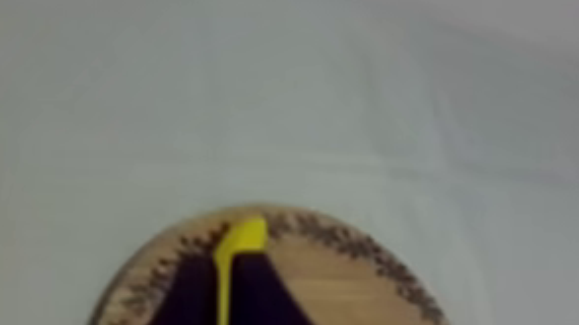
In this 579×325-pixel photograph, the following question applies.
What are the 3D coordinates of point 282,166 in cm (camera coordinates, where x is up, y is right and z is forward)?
(-0.3, -0.6, 65.9)

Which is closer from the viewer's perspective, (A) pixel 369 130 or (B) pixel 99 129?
(B) pixel 99 129

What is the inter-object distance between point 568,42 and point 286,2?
42.9 cm

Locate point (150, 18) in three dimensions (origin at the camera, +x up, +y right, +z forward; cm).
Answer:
(13.0, -12.5, 67.5)

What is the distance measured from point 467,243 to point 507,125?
20.1cm

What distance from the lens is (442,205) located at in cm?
73.8

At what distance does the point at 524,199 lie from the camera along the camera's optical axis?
81.1cm

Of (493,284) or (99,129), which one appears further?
(493,284)

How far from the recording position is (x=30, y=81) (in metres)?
0.575

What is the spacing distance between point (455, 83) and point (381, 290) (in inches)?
12.68

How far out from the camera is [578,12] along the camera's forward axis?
92.3cm

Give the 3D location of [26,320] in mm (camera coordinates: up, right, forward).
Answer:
(-105, -172, 476)

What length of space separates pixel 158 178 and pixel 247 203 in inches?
3.01

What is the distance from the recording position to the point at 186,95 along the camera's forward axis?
2.127 ft

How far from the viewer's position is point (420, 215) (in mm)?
715

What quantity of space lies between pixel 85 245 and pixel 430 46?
1.631 feet

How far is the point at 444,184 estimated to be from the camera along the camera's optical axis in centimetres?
75.5

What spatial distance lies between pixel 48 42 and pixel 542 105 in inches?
24.35

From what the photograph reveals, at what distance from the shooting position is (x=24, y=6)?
609 millimetres

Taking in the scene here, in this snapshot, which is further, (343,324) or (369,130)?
(369,130)

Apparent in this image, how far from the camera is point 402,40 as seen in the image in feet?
2.773
